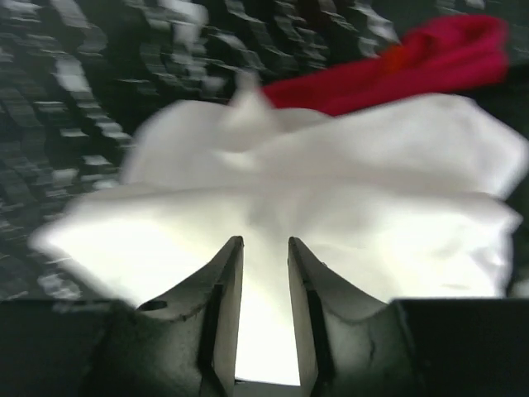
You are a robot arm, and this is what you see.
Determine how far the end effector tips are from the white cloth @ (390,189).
That's about 6.8 centimeters.
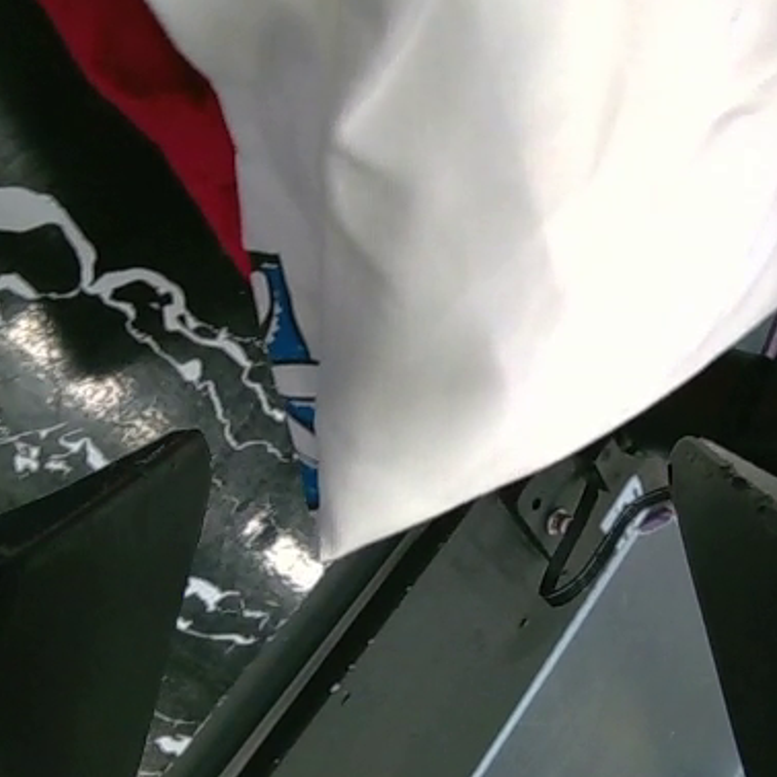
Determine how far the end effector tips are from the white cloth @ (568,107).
That's about 6.6 centimeters.
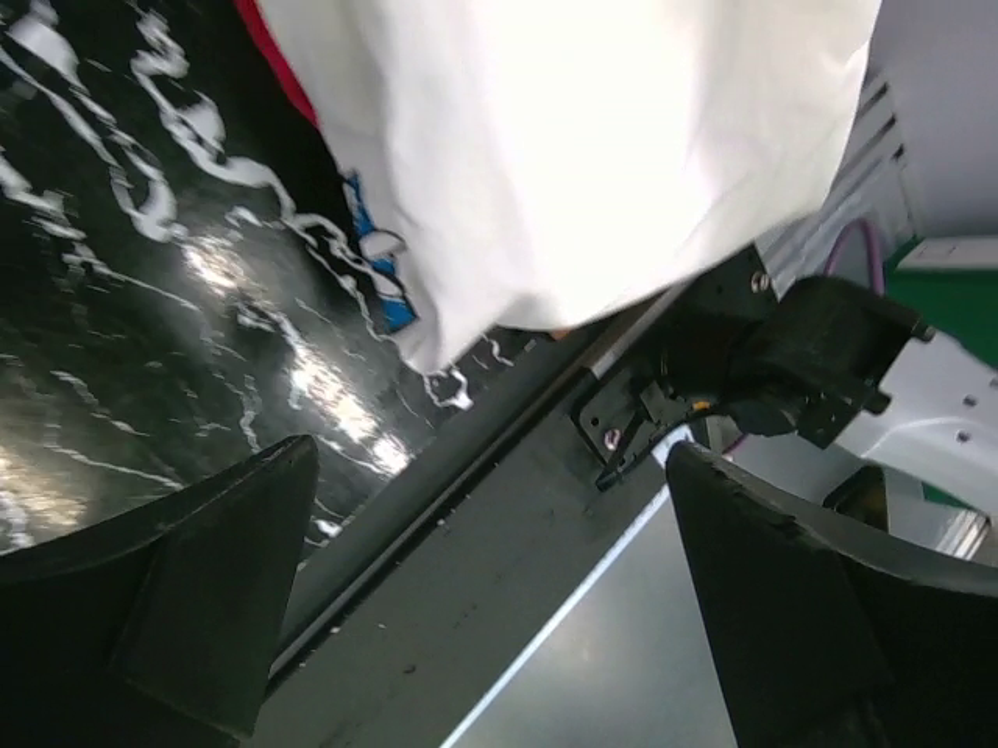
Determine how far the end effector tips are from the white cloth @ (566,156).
That's about 11.7 centimeters.
